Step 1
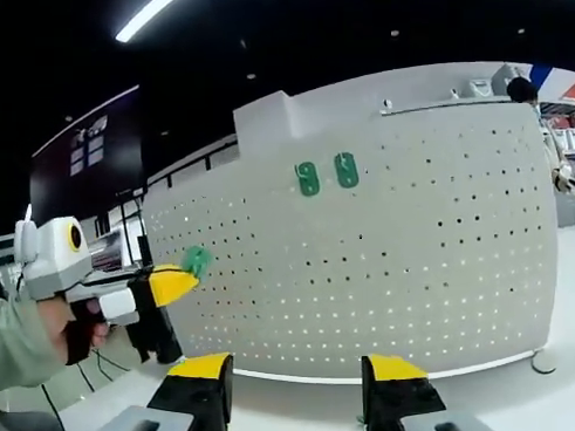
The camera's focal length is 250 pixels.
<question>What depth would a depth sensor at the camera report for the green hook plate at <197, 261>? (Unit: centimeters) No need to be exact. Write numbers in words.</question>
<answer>Twenty-two centimetres</answer>
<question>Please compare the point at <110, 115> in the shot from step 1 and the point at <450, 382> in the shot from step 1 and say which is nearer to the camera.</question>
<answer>The point at <450, 382> in the shot from step 1</answer>
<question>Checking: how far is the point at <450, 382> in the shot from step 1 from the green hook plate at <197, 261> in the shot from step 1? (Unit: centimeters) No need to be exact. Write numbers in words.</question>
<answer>Thirty-seven centimetres</answer>
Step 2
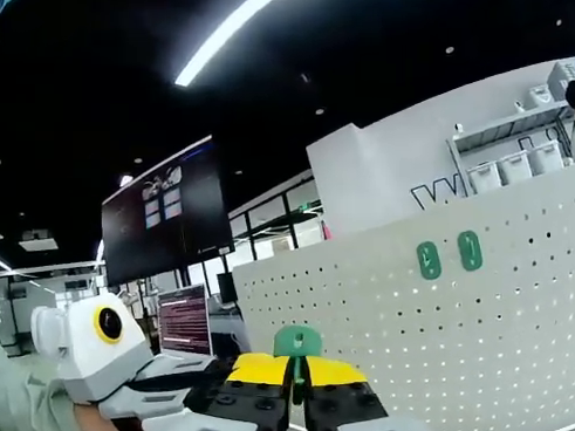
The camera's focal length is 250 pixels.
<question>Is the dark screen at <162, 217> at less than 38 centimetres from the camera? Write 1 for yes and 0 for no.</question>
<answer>0</answer>
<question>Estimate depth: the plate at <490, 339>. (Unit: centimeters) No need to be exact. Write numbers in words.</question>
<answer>Nineteen centimetres</answer>
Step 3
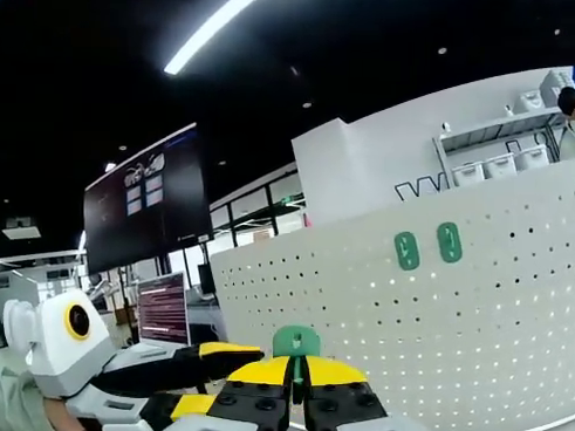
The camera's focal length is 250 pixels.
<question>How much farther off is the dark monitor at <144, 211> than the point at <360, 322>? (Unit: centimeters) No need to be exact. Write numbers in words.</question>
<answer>Thirty-seven centimetres</answer>
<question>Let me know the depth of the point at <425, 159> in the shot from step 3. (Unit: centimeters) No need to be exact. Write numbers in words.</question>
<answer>Two hundred thirty-six centimetres</answer>
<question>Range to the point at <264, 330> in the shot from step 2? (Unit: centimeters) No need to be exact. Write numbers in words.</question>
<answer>Forty-three centimetres</answer>
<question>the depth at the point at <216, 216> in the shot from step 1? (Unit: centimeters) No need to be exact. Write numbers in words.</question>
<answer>Thirty-eight centimetres</answer>
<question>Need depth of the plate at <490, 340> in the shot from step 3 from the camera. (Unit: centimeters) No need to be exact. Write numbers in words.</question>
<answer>Nineteen centimetres</answer>
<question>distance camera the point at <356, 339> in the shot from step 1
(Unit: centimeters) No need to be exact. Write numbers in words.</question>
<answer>Thirty-one centimetres</answer>
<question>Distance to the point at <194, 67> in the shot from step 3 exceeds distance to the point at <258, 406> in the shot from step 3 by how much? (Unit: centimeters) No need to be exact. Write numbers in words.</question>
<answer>One hundred eighty-four centimetres</answer>
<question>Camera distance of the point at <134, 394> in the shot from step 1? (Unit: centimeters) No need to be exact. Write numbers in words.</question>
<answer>Thirty-three centimetres</answer>
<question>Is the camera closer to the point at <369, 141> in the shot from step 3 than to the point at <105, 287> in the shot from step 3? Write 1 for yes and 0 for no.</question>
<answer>1</answer>
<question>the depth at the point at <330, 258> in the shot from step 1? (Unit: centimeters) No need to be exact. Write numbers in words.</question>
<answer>Thirty-two centimetres</answer>
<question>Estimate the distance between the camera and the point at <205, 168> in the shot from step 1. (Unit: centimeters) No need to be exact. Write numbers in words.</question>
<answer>Four hundred eight centimetres</answer>
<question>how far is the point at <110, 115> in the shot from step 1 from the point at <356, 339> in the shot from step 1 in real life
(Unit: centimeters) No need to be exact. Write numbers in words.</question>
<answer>Eighty-five centimetres</answer>
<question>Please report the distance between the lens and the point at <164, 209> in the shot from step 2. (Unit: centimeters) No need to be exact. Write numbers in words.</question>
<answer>Seventy centimetres</answer>
